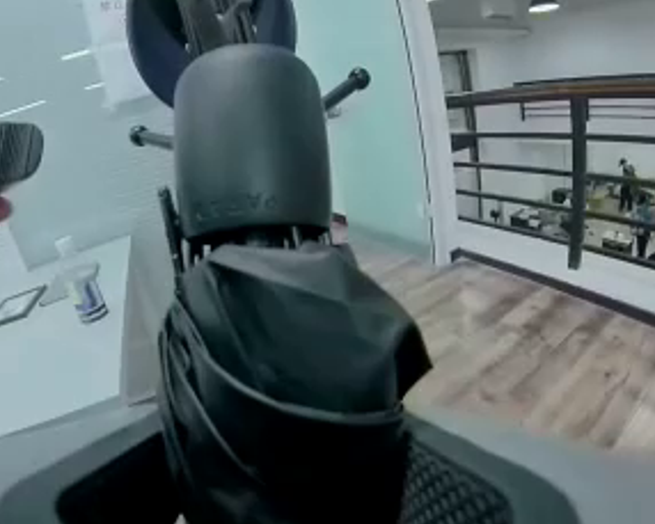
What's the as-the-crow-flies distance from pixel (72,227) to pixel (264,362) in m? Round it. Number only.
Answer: 1.4
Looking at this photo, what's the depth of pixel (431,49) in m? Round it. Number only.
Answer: 1.7
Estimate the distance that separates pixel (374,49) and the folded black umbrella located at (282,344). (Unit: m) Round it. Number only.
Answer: 2.2
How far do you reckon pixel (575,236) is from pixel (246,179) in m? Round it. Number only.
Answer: 2.0
